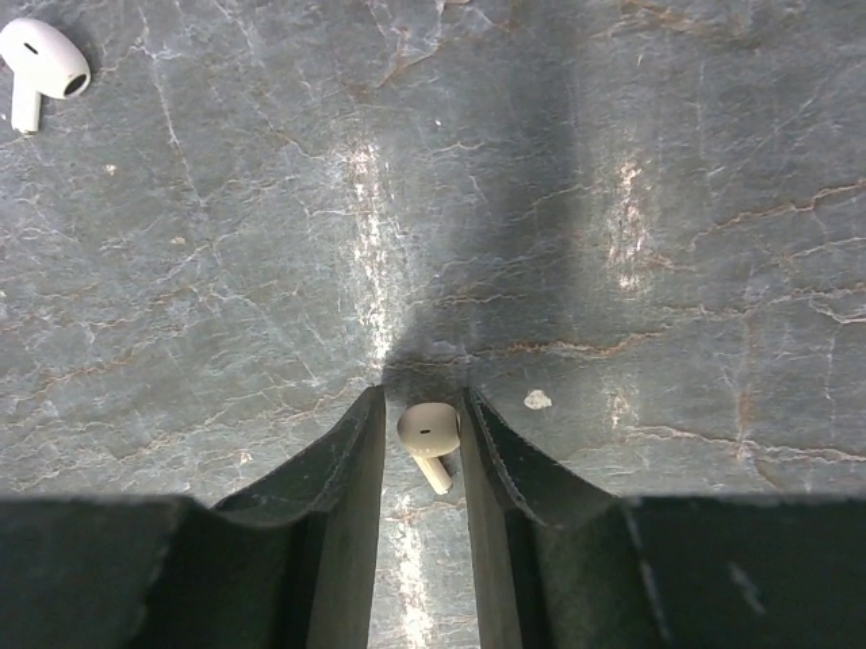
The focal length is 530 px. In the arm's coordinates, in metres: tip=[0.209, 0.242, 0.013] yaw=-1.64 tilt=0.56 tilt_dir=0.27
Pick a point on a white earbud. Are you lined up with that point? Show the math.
White earbud: pixel (43, 60)
Going straight down, the gripper lands at: (423, 399)
Error right in the image ≈ -0.093 m
Error up in the image ≈ 0.089 m
Image right, in the arm's axes = (cos(yaw), sin(yaw)) = (cos(-1.64), sin(-1.64)) = (-0.069, -0.998)
Image up, in the arm's axes = (-sin(yaw), cos(yaw)) = (0.998, -0.069)
Move = error right × image right + error up × image up = -0.093 × (-0.069, -0.998) + 0.089 × (0.998, -0.069) = (0.095, 0.087) m
Goal = tip + move = (0.209, 0.242) + (0.095, 0.087) = (0.304, 0.329) m
Length of the move = √(0.095² + 0.087²) = 0.129 m
Lined up (within 0.02 m)? 0.129 ≥ 0.02, so no
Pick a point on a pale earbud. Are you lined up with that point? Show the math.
Pale earbud: pixel (428, 426)
Going straight down, the gripper lands at: (423, 399)
Error right in the image ≈ 0.001 m
Error up in the image ≈ -0.007 m
Image right, in the arm's axes = (cos(yaw), sin(yaw)) = (cos(-1.64), sin(-1.64)) = (-0.069, -0.998)
Image up, in the arm's axes = (-sin(yaw), cos(yaw)) = (0.998, -0.069)
Move = error right × image right + error up × image up = 0.001 × (-0.069, -0.998) + (-0.007) × (0.998, -0.069) = (-0.007, -0.001) m
Goal = tip + move = (0.209, 0.242) + (-0.007, -0.001) = (0.202, 0.241) m
Length of the move = √((-0.007)² + (-0.001)²) = 0.007 m
Lined up (within 0.02 m)? 0.007 < 0.02, so yes
